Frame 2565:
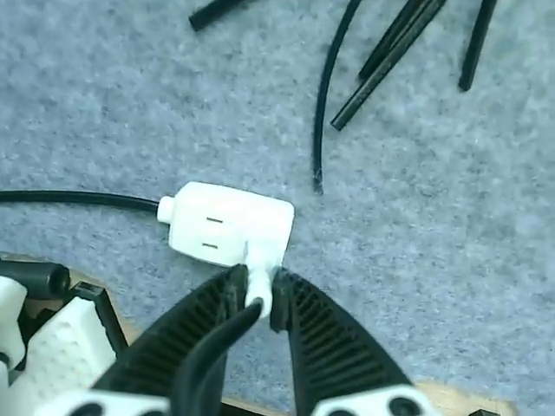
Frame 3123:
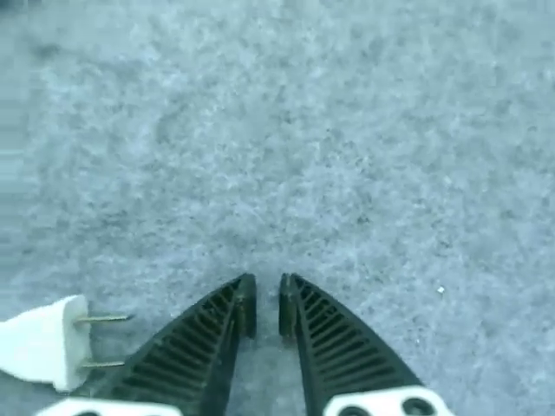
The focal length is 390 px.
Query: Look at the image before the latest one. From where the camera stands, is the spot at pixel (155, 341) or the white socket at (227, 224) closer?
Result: the spot at pixel (155, 341)
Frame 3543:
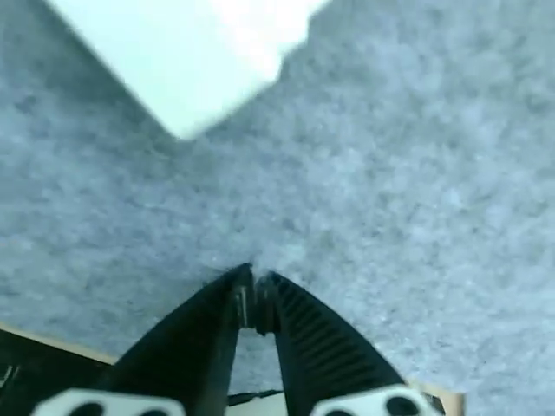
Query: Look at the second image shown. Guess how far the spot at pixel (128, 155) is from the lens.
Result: approximately 114 millimeters
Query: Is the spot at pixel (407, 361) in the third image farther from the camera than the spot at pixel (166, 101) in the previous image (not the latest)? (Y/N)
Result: Y
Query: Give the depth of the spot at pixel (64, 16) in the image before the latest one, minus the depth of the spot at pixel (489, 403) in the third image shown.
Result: -51 millimeters
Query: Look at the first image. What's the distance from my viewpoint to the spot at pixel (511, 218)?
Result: approximately 170 millimeters
